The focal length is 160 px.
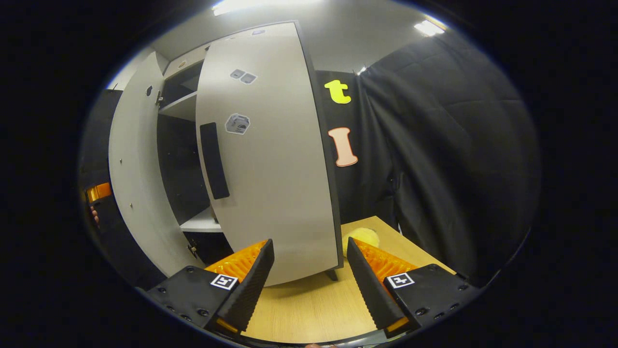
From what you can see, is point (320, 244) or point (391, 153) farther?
point (391, 153)

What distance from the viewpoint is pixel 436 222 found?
624mm

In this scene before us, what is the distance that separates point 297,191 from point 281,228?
9.9 centimetres

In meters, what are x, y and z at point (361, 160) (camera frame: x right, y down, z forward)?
(0.373, -0.137, 1.057)

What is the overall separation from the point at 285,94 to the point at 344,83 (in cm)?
110.9

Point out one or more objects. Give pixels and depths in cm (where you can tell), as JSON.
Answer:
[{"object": "long black handle", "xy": [214, 160], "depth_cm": 22.5}, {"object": "tall light-grey shoe cabinet", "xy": [189, 108], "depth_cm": 38.5}, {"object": "pale wooden tabletop", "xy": [309, 304]}]

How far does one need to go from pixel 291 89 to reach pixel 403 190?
3.244ft

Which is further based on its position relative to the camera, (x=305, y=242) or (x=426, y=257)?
(x=426, y=257)

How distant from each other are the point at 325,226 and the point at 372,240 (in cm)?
31.7

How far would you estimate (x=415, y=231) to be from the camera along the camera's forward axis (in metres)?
0.760

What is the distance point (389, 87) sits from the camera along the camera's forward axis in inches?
31.58

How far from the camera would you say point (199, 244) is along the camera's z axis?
404mm

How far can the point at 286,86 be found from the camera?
10.51 inches

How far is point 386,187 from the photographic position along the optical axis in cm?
100.3

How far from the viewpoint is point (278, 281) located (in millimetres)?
324

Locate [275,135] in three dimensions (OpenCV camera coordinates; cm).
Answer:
(-6.5, -9.1, 28.0)

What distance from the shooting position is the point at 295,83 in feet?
0.888

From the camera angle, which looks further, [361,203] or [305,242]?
[361,203]
